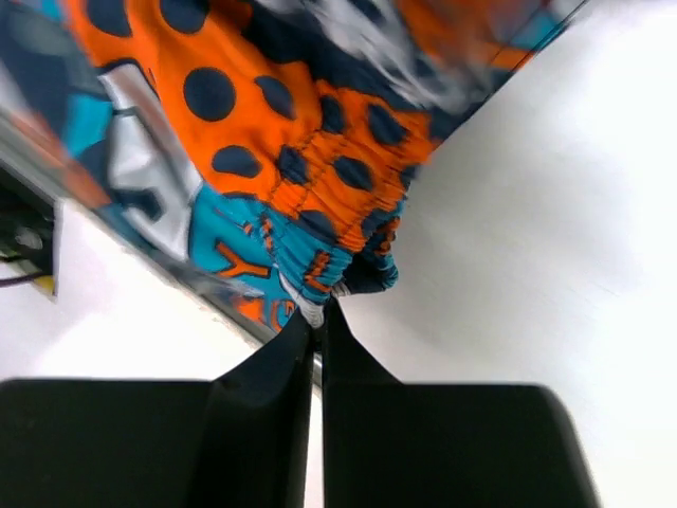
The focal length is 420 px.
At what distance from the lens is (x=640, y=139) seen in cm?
15.0

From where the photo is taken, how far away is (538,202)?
0.571 ft

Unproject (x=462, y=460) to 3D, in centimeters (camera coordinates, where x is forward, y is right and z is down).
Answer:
(3.0, 0.9, 1.5)

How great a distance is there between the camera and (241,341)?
0.29 m

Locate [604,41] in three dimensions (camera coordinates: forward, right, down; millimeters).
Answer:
(141, 92, -75)

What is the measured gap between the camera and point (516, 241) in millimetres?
186

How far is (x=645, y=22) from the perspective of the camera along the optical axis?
13.5 cm

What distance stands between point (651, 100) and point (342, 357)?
0.14 meters

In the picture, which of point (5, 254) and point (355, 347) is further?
point (5, 254)

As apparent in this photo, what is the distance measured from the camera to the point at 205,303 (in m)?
0.29

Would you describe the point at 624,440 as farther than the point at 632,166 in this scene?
Yes

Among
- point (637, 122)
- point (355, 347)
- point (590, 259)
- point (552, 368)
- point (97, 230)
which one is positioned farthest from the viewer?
point (97, 230)

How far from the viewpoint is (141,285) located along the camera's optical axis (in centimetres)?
30.8

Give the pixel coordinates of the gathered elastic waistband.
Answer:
(328, 212)

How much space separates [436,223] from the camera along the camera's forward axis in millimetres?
198

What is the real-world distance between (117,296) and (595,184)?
32.8 cm

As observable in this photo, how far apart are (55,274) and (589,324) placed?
0.39 meters

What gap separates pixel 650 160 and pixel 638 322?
7.2cm
